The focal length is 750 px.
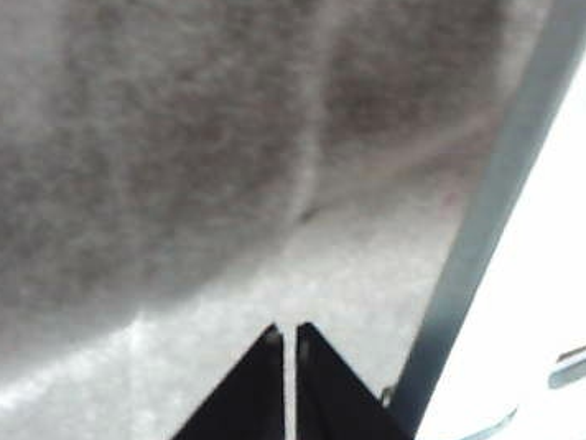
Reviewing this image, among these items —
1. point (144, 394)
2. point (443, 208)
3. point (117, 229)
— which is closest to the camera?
point (117, 229)

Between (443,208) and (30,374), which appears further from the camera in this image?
(443,208)

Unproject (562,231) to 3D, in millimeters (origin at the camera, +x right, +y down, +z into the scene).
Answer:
(37, 2, 103)

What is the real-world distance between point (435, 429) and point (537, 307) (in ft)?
0.075

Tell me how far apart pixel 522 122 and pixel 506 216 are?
0.012 meters

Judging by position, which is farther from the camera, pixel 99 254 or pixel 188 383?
pixel 188 383

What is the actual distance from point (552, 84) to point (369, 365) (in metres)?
0.106

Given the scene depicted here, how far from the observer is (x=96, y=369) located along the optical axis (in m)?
0.130

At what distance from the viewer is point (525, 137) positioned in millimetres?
90

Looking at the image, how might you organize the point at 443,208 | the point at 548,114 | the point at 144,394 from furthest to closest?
1. the point at 443,208
2. the point at 144,394
3. the point at 548,114

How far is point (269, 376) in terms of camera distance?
0.334ft

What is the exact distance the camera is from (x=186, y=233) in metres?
0.124

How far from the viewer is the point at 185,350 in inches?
5.50

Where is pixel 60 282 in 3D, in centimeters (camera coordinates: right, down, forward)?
(-3.6, 0.9, 11.5)

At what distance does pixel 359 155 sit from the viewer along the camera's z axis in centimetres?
13.8

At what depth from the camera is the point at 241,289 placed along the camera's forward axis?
0.457 ft

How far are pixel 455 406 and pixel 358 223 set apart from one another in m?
0.048

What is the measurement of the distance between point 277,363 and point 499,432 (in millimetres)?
43

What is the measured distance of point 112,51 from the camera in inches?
3.89

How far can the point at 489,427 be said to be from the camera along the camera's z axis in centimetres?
12.2

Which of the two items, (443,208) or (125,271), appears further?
(443,208)

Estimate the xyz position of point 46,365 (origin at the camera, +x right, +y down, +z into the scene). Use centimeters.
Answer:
(-4.0, 2.3, 12.3)

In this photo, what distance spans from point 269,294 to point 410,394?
4.4 centimetres
